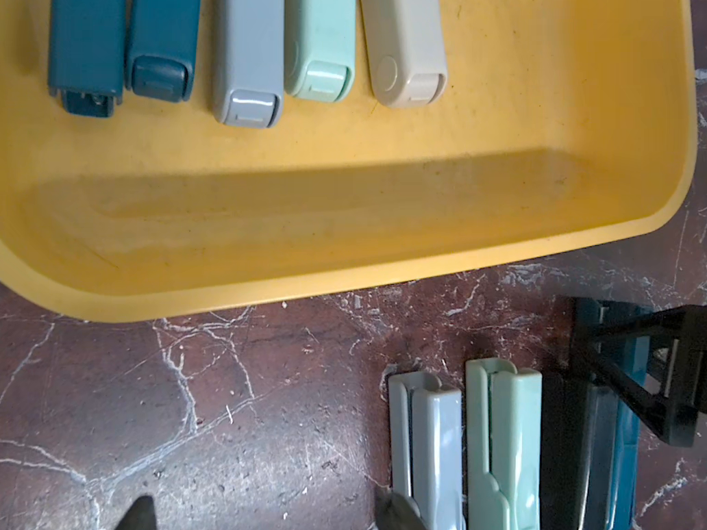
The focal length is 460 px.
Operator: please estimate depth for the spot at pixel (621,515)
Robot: 0.332m
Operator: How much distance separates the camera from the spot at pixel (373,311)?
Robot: 0.268m
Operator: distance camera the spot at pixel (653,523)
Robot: 0.401m
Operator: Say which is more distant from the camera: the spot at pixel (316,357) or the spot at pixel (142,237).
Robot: the spot at pixel (316,357)
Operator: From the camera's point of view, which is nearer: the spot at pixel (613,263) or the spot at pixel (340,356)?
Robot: the spot at pixel (340,356)
